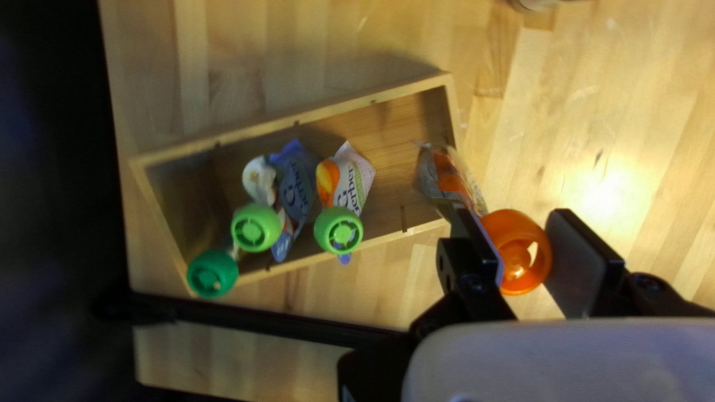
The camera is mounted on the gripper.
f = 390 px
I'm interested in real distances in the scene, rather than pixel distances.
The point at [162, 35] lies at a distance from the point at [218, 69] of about 58 mm.
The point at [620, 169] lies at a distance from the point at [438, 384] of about 405 mm.
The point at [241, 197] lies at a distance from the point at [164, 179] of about 101 mm.
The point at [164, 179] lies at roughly 323 mm from the camera.
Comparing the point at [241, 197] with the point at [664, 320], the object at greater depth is the point at [241, 197].
